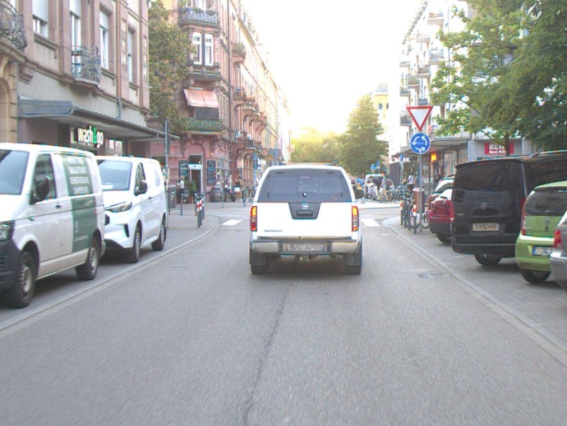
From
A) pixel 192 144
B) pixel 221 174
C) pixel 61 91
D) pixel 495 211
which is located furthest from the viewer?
pixel 221 174

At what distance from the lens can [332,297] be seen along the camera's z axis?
12.0m

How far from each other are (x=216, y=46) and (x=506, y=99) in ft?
124

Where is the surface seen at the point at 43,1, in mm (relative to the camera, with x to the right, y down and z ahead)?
(-6574, -5550, 25192)

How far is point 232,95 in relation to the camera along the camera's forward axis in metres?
73.6

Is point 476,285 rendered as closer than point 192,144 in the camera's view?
Yes

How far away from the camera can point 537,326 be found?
9457 millimetres

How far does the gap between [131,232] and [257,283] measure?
3685 mm

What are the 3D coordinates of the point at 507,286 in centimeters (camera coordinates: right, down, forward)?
(329, 103, 1302)

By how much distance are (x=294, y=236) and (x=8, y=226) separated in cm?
470

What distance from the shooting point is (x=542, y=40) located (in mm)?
23897

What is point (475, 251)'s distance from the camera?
15.3 m

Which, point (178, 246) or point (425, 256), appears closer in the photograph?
point (425, 256)

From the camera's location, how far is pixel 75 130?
2564cm

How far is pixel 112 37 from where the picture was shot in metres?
32.7

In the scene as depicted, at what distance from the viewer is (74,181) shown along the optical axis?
13.2 metres

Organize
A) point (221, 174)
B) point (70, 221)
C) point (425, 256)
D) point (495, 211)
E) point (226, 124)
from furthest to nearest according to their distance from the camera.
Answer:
1. point (226, 124)
2. point (221, 174)
3. point (425, 256)
4. point (495, 211)
5. point (70, 221)

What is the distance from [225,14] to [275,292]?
201ft

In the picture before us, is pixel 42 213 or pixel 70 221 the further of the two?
pixel 70 221

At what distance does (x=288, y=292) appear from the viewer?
500 inches

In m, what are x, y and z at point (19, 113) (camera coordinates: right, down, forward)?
(-6.46, -2.33, 22.68)

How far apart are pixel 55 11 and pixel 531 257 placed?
17.5 meters

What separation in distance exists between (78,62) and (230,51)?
44945 mm
